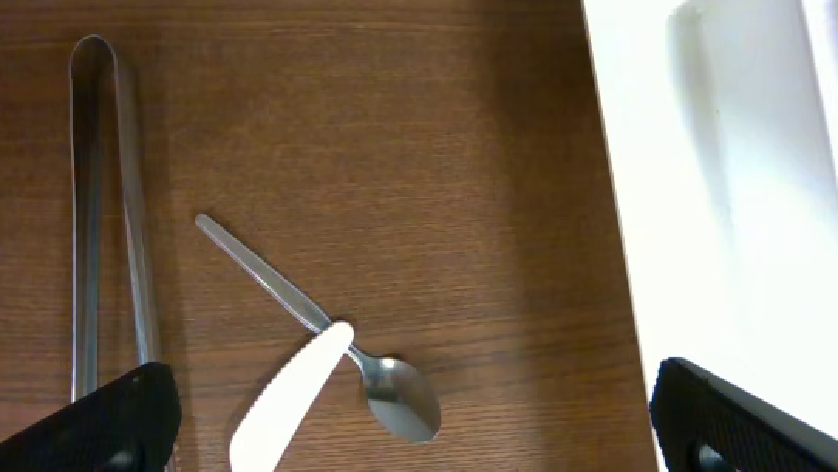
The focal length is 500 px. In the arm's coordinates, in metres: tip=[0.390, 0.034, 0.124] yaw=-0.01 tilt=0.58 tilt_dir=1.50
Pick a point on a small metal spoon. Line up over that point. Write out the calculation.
Small metal spoon: pixel (316, 324)
Going straight down, the gripper lands at: (405, 320)
Offset right in the picture: about -0.040 m
Offset up in the picture: about -0.002 m
Picture right, in the arm's axes = (cos(yaw), sin(yaw)) = (cos(-0.01), sin(-0.01)) = (1.000, -0.010)
Picture up, in the arm's axes = (-sin(yaw), cos(yaw)) = (0.010, 1.000)
Move = offset right * picture right + offset up * picture up = -0.040 * (1.000, -0.010) + (-0.002) * (0.010, 1.000) = (-0.040, -0.002) m
New position = tip + move = (0.390, 0.034) + (-0.040, -0.002) = (0.350, 0.032) m
Length of the move = sqrt((-0.040)^2 + (-0.002)^2) = 0.040 m
Already lined up (within 0.02 m)? 0.040 >= 0.02, so no
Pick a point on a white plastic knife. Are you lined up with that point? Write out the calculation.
White plastic knife: pixel (282, 413)
Going straight down, the gripper lands at: (405, 320)
Offset right in the picture: about -0.054 m
Offset up in the picture: about -0.041 m
Picture right, in the arm's axes = (cos(yaw), sin(yaw)) = (cos(-0.01), sin(-0.01)) = (1.000, -0.010)
Picture up, in the arm's axes = (-sin(yaw), cos(yaw)) = (0.010, 1.000)
Move = offset right * picture right + offset up * picture up = -0.054 * (1.000, -0.010) + (-0.041) * (0.010, 1.000) = (-0.054, -0.040) m
New position = tip + move = (0.390, 0.034) + (-0.054, -0.040) = (0.336, -0.006) m
Length of the move = sqrt((-0.054)^2 + (-0.040)^2) = 0.067 m
Lined up (within 0.02 m)? 0.067 >= 0.02, so no
